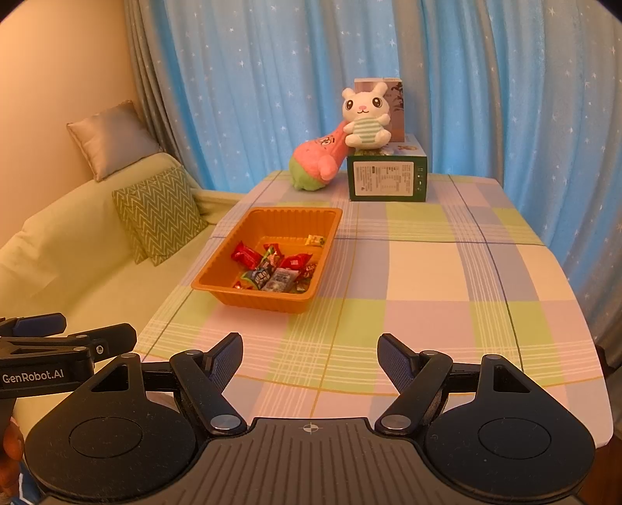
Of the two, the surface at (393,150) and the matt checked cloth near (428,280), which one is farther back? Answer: Looking at the surface at (393,150) and the matt checked cloth near (428,280), the one further back is the surface at (393,150).
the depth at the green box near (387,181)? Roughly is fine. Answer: Along the camera's viewing axis, the green box near (387,181) is 70 cm out.
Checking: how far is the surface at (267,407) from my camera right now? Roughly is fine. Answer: The surface at (267,407) sits 35 cm from the camera.
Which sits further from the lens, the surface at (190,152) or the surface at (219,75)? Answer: Of the surface at (219,75) and the surface at (190,152), the camera is farther from the surface at (190,152).
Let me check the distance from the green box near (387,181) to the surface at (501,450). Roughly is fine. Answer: distance from the green box near (387,181) to the surface at (501,450) is roughly 73 cm
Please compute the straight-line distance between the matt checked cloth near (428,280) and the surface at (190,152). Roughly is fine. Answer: The vector from the matt checked cloth near (428,280) to the surface at (190,152) has a length of 147 cm.
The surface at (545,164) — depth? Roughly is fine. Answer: The surface at (545,164) lies at roughly 70 cm from the camera.
